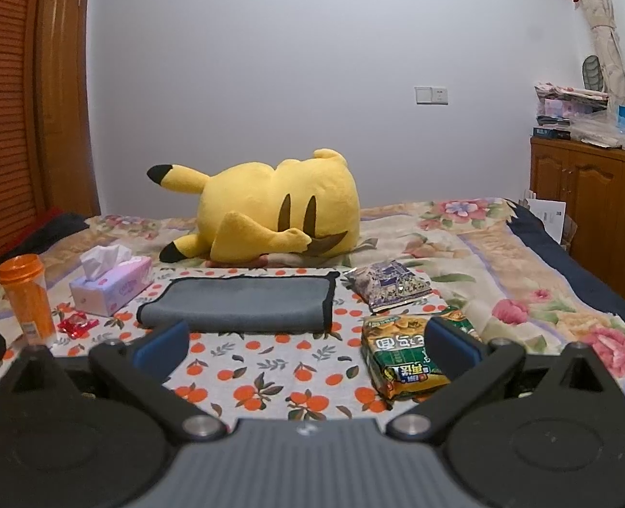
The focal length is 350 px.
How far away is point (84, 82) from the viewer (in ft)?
5.503

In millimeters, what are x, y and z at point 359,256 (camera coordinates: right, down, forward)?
(109, 6, 828)

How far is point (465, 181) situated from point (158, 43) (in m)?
1.905

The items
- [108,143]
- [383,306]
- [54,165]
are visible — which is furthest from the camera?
[108,143]

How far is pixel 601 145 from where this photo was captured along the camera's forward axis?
3.503 feet

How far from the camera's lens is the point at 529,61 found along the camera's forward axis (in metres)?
1.525

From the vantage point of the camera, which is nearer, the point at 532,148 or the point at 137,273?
the point at 137,273

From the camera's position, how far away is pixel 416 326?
1.416 ft

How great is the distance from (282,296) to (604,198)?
1365 millimetres

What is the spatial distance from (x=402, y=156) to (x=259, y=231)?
4.250 ft

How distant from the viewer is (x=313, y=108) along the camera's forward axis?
1.742m

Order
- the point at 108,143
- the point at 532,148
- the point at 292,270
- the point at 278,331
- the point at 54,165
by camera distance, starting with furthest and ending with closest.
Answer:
the point at 108,143, the point at 532,148, the point at 54,165, the point at 292,270, the point at 278,331

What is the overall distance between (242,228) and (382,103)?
1.319m

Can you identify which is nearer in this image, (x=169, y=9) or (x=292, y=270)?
(x=292, y=270)

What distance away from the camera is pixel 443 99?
5.470ft

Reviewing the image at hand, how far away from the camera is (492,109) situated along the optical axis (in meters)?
1.656

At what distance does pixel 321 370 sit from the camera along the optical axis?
16.67 inches

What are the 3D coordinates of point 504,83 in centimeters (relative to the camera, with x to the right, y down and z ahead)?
(106.0, -92.3, 159.5)

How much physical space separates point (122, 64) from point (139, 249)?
1.476 metres

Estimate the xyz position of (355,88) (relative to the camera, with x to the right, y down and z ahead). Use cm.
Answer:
(22.2, -84.9, 168.9)

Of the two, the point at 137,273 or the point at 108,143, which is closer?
the point at 137,273

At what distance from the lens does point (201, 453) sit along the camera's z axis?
1.93 inches

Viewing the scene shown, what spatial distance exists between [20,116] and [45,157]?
0.575ft
